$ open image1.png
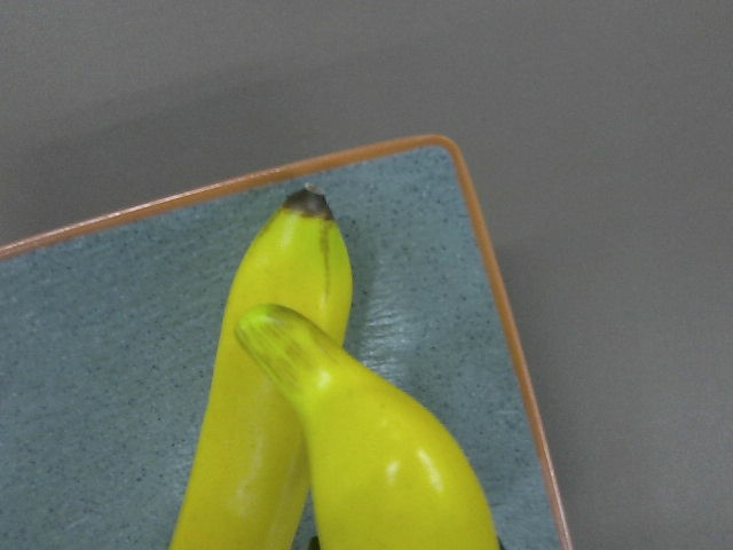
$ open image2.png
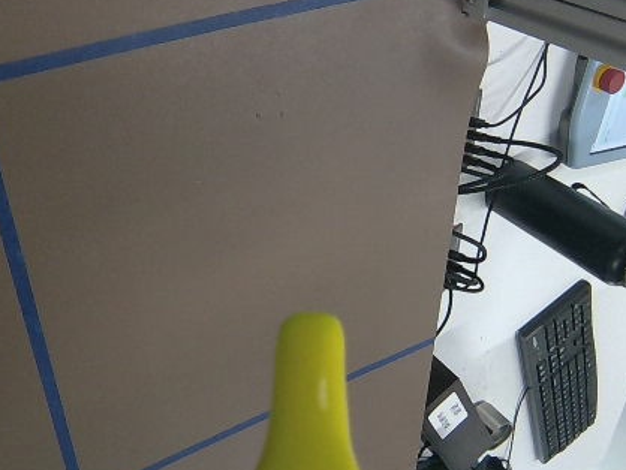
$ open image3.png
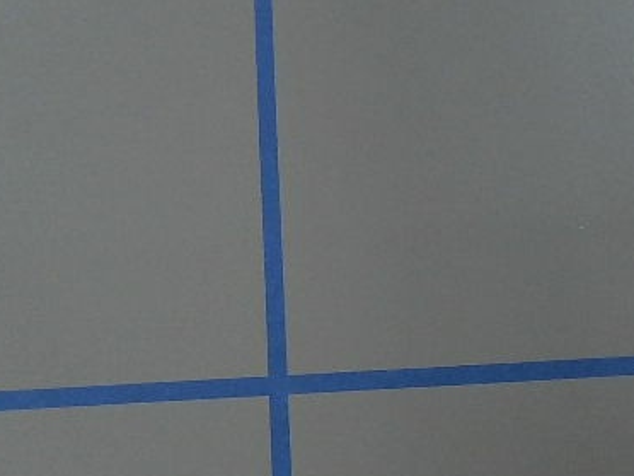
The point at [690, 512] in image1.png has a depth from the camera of 0.252 m.
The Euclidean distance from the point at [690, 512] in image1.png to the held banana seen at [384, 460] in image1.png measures 0.222 m.
